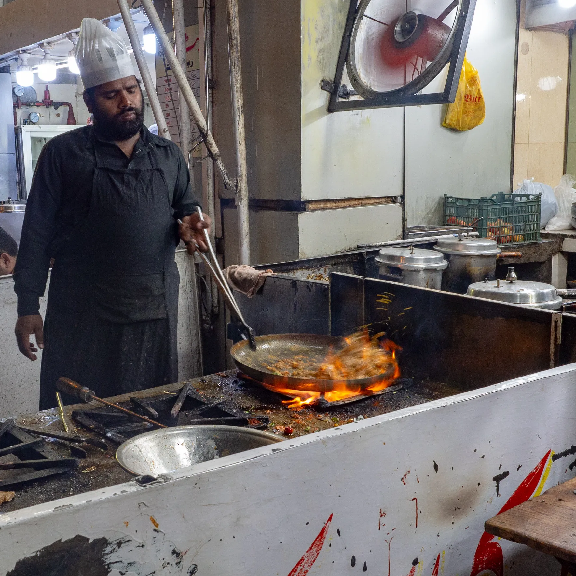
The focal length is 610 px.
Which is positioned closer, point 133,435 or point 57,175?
point 133,435

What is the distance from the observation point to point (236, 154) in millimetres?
3865

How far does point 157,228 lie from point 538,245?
2821 mm

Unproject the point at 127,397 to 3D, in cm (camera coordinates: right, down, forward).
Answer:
(-54, 37, 205)

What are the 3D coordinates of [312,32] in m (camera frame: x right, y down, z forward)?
(0.15, -1.51, 3.60)

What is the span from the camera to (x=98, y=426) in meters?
1.73

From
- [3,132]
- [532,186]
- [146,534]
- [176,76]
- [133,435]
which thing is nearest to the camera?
[146,534]

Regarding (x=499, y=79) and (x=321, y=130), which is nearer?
(x=321, y=130)

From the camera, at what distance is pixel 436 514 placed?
1371 mm

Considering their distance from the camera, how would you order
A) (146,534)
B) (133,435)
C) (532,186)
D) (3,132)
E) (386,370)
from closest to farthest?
(146,534)
(133,435)
(386,370)
(532,186)
(3,132)

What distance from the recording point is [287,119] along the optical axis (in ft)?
12.2

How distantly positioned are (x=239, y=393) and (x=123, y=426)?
18.6 inches

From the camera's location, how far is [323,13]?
362cm

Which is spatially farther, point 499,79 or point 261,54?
point 499,79

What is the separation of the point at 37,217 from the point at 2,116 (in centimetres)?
706

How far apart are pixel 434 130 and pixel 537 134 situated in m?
1.38

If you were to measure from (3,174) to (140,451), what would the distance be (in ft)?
26.5

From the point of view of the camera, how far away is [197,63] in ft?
13.8

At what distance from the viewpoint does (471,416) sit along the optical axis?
1363mm

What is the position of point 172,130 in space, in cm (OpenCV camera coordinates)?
(-85, -116, 449)

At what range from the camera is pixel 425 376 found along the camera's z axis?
231 cm

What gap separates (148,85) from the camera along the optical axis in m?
3.85

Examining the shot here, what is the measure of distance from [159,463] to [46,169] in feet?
4.56
